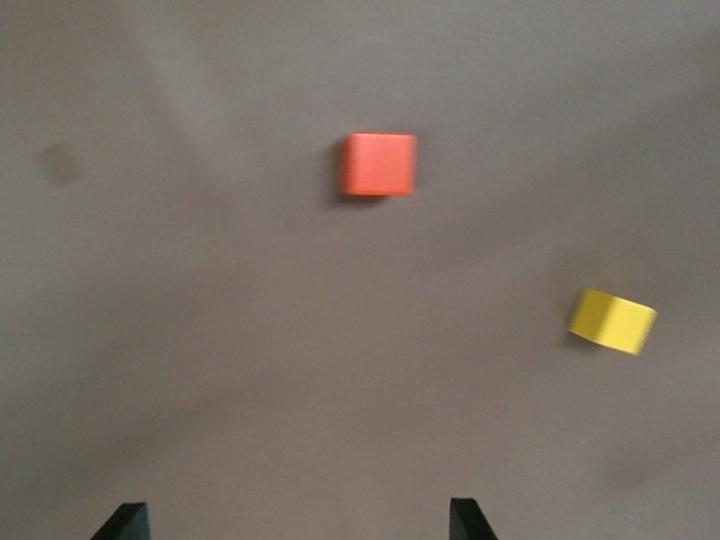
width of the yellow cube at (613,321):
5.0 cm.
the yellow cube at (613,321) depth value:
49.7 cm.
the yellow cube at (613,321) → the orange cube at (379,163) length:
28.2 cm.
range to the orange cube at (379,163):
42.0 cm.
